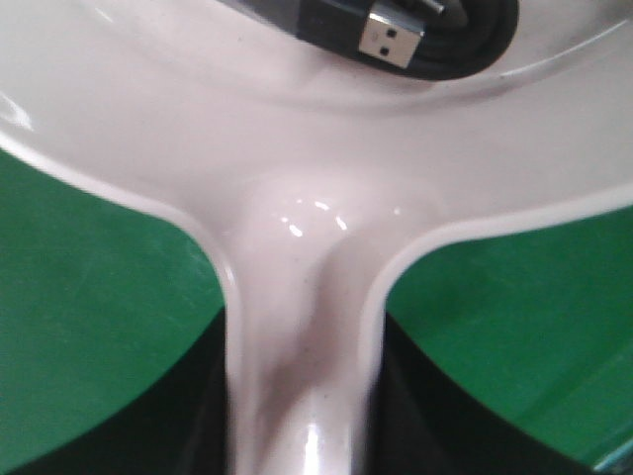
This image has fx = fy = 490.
**is point [389, 138] more distant from the lens than point [90, 292]
(Y/N)**
N

**Does point [566, 177] sit beyond the 0.053 metres mark from the camera? (Y/N)**
Y

**Find the distance between point [121, 403] and the camera. Measure in m.**
0.248 metres

